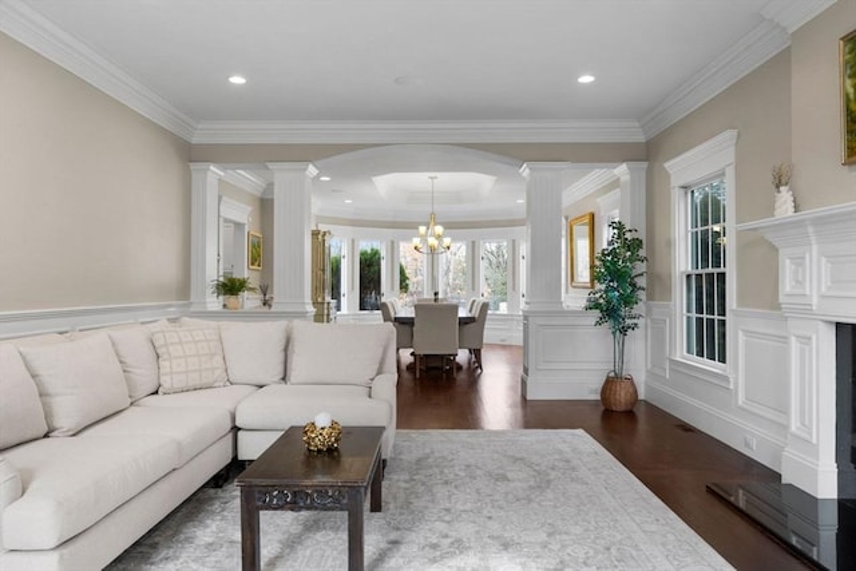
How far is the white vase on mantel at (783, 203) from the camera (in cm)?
303.1
